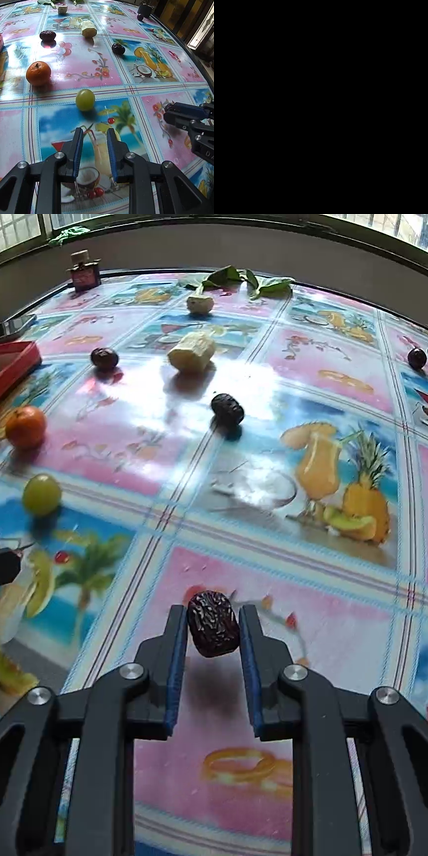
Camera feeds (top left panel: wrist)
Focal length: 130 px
Give the depth of the colourful fruit-print cloth at pixel (137, 91) relative to the camera. (in centimetres) Answer in a sentence. -> Seen from the camera, the colourful fruit-print cloth at pixel (137, 91) lies at a depth of 18.5 cm.
1 cm of clearance, enough for the green grape at pixel (85, 99)? -> No.
Who's farther from the camera here, the green grape at pixel (85, 99) or the dark pot at pixel (145, 9)? Answer in a sentence. -> Of the green grape at pixel (85, 99) and the dark pot at pixel (145, 9), the one with the larger depth is the dark pot.
